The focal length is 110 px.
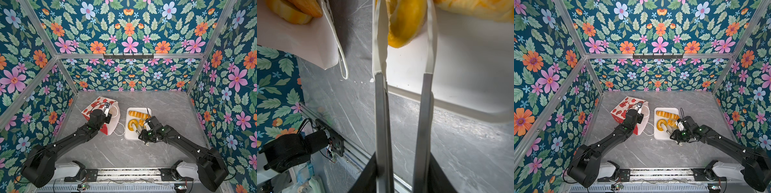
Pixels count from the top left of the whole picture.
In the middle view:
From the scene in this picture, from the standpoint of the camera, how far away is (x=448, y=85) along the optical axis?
0.14m

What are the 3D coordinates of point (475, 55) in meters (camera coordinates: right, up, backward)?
(0.105, 0.045, -0.111)

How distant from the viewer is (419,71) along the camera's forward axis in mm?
162

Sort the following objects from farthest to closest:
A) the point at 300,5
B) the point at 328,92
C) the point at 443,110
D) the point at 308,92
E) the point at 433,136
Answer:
the point at 308,92, the point at 328,92, the point at 300,5, the point at 433,136, the point at 443,110

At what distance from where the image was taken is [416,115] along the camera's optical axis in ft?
0.61

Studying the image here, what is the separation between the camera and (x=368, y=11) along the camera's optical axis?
211mm

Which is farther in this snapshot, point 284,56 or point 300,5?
point 284,56

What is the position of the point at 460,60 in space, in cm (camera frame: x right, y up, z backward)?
(9.4, 4.2, -12.2)

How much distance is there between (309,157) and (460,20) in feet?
1.63

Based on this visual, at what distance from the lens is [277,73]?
58.1cm

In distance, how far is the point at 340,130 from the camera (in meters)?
0.40

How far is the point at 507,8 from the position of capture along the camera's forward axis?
6.7 cm

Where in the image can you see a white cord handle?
[337,39]

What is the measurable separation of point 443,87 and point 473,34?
2.67 inches

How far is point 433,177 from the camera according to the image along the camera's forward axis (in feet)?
0.19

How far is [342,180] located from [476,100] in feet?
1.75

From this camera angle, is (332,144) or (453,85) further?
(332,144)

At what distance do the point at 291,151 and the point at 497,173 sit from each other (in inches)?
18.16
